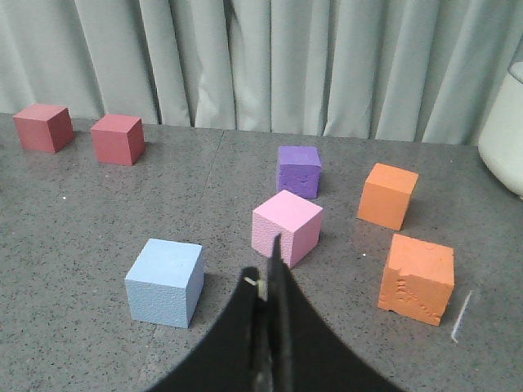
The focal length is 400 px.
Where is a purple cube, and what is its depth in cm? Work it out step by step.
Pixel: (298, 161)
Edges: (278, 172), (320, 172)
Apparent size = 320 - 278 = 42 px
True size ≈ 6.1 cm
Distance = focal length × true size / apparent size = 400 × 6.1 / 42 = 58.1 cm
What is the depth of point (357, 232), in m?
0.54
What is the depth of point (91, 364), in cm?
37.0
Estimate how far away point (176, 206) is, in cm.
57.3
